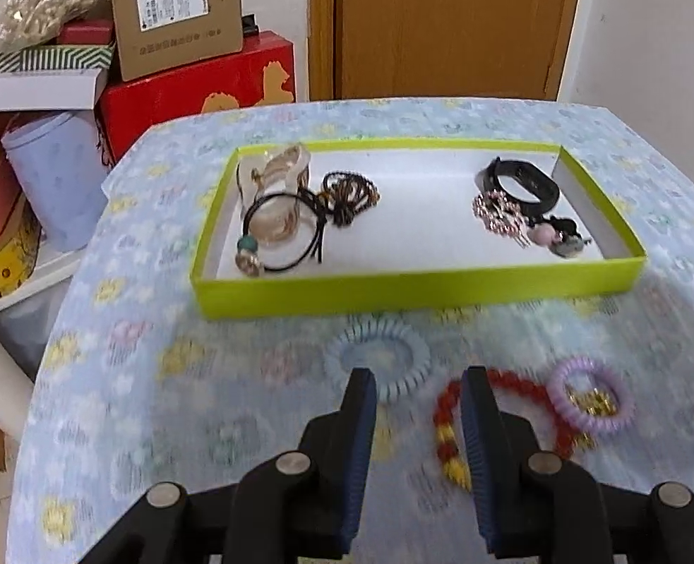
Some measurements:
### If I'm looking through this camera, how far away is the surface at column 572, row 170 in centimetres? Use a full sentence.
From where the picture was taken, the surface at column 572, row 170 is about 31.6 cm away.

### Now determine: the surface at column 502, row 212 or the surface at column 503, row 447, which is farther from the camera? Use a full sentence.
Out of the surface at column 502, row 212 and the surface at column 503, row 447, the one further from the camera is the surface at column 502, row 212.

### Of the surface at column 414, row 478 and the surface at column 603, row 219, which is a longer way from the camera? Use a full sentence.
Between the surface at column 414, row 478 and the surface at column 603, row 219, the more distant from the lens is the surface at column 603, row 219.

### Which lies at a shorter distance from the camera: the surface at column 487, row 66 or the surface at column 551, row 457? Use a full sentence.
Comparing how far the surface at column 487, row 66 and the surface at column 551, row 457 are from the camera, the nearer is the surface at column 551, row 457.

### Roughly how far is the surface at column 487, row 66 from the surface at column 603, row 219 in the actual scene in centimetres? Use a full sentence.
The 3D distance between the surface at column 487, row 66 and the surface at column 603, row 219 comes to 108.0 cm.

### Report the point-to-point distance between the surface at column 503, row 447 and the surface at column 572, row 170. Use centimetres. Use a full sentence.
The segment joining the surface at column 503, row 447 and the surface at column 572, row 170 has a length of 30.7 cm.

